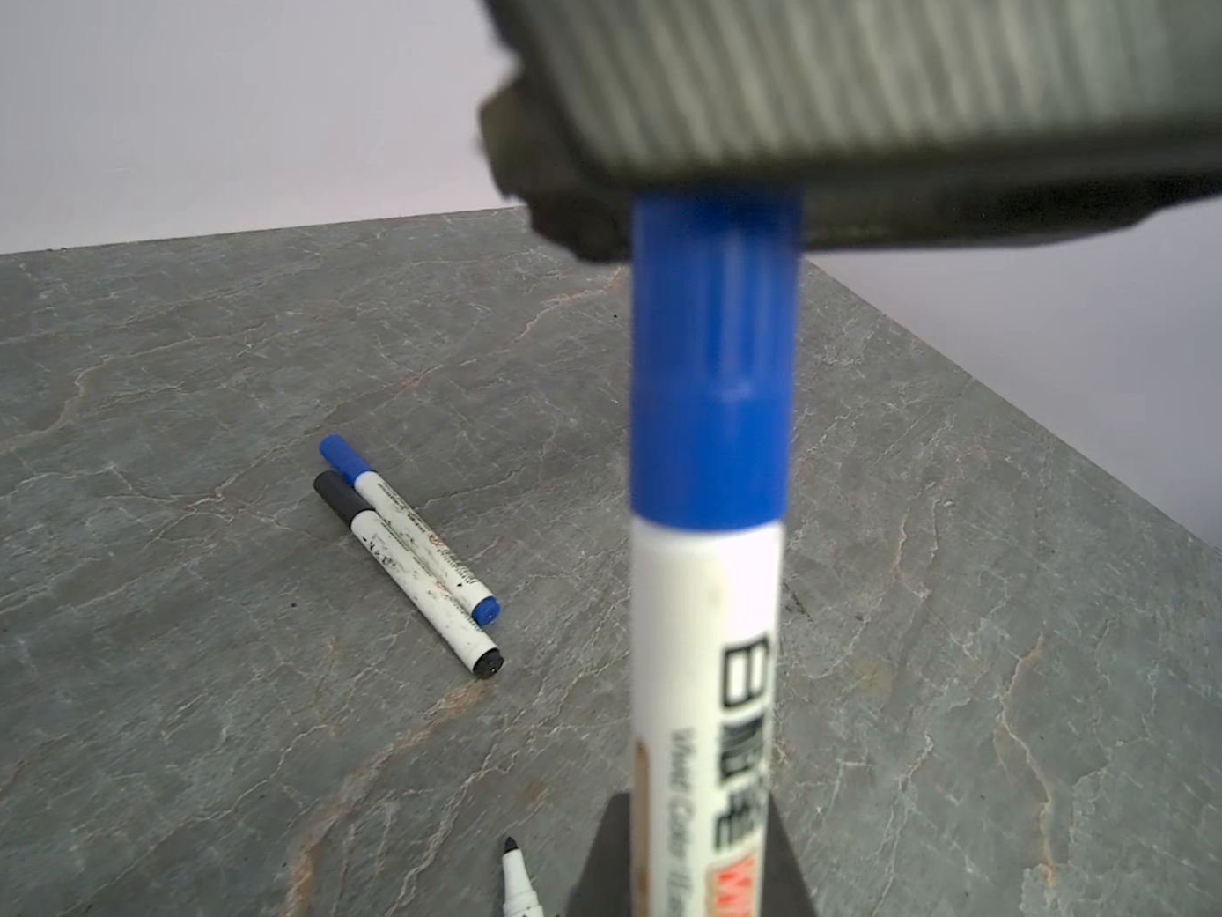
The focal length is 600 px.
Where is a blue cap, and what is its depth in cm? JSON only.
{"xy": [334, 445], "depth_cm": 32.0}
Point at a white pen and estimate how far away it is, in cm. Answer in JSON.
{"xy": [463, 636], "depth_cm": 26.3}
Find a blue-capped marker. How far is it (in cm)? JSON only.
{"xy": [404, 522], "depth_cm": 29.5}
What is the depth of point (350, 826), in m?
0.218
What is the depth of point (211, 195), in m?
0.433
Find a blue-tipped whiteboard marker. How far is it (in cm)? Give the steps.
Position in the image: (697, 856)
Edge pixels: (632, 604), (778, 604)
Size in pixels = 778 − 632 = 146 px
Actual size ≈ 1.2 cm
Depth = focal length × actual size / size in pixels = 600 × 1.2 / 146 = 4.9 cm
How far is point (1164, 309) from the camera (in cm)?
49.2
